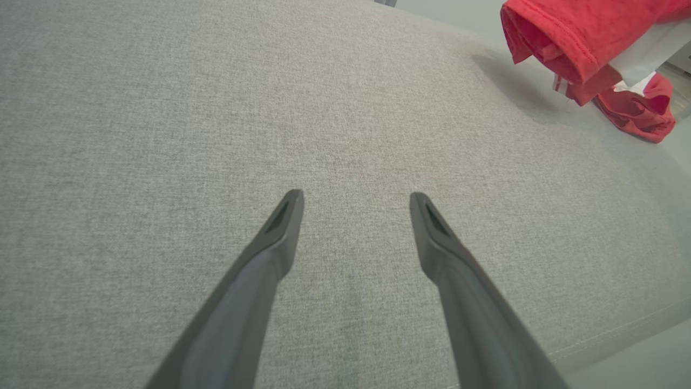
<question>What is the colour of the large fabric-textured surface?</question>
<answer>The large fabric-textured surface is grey.</answer>
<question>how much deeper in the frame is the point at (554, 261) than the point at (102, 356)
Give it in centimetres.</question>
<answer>Approximately 9.4 centimetres.</answer>
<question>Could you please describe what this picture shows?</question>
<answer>The picture shows two gripper fingers over a wide, fabric-textured surface, with some cloth-like material near the upper right corner.</answer>
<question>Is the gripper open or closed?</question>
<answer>The gripper is open.</answer>
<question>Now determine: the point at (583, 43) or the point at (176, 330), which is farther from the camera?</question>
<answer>The point at (583, 43).</answer>
